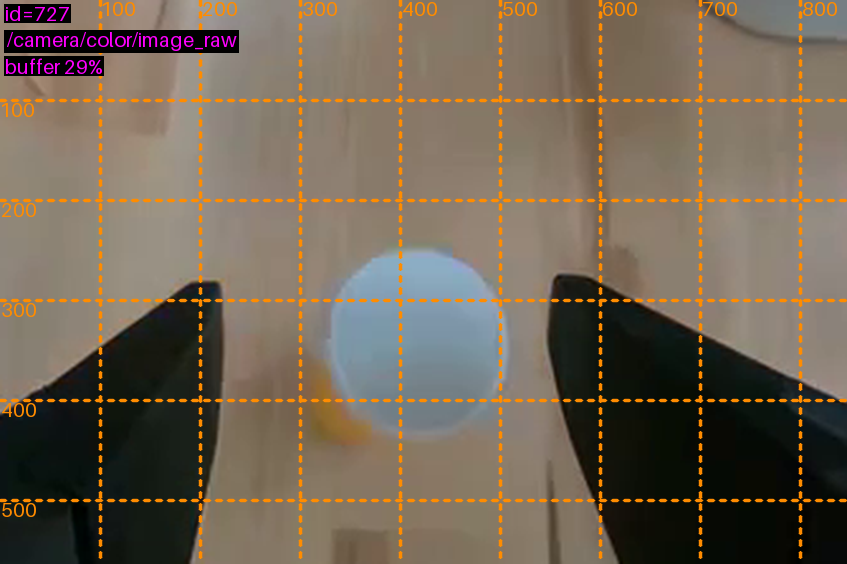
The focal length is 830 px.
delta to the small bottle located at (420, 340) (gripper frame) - 0.3 cm to the right, 0.7 cm down and 0.6 cm forward
